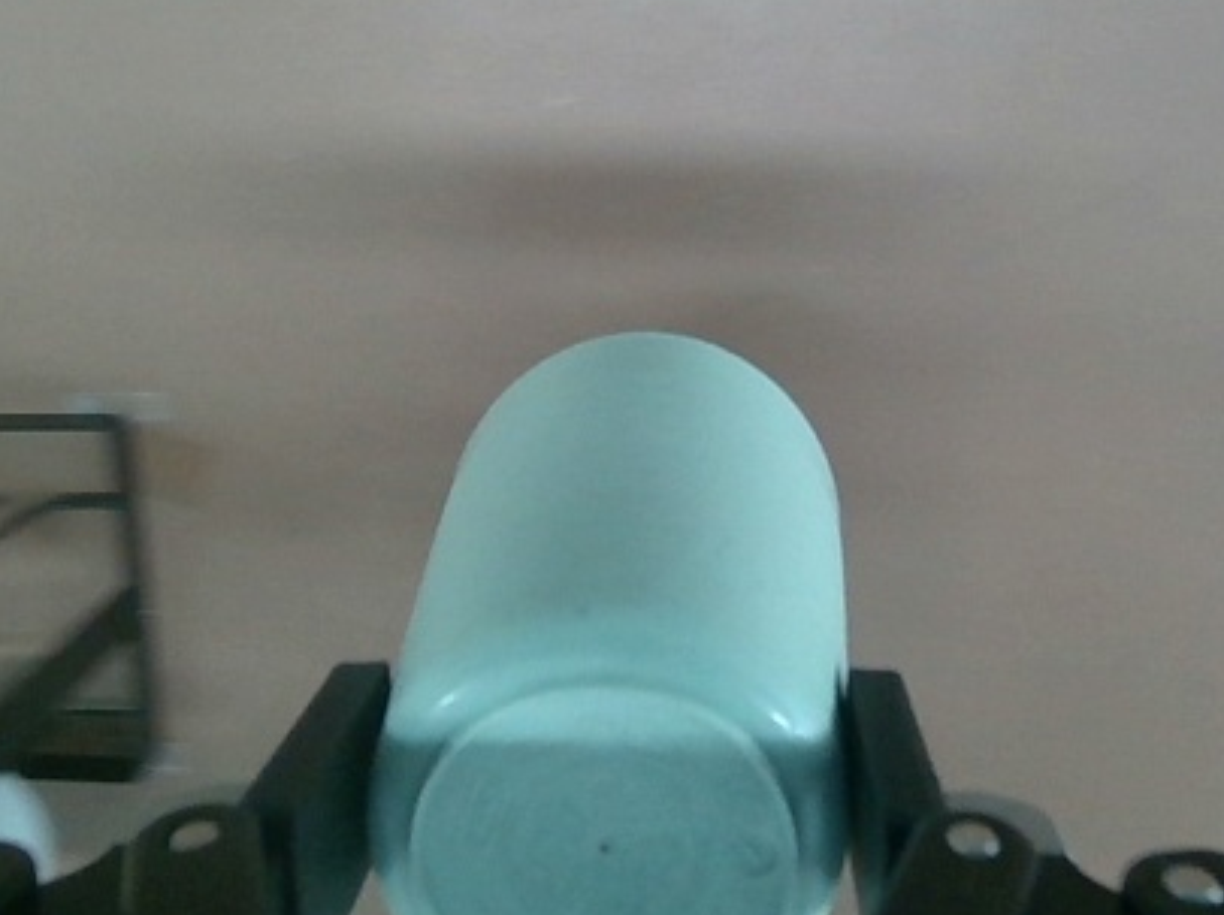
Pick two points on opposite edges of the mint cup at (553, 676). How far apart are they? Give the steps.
Real size ≈ 5.5 cm
Endpoints: (397, 676), (841, 676)
Size in pixels = 841 - 397 = 444 px
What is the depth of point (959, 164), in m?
0.374
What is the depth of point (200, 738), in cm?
41.2
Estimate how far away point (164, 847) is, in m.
0.112
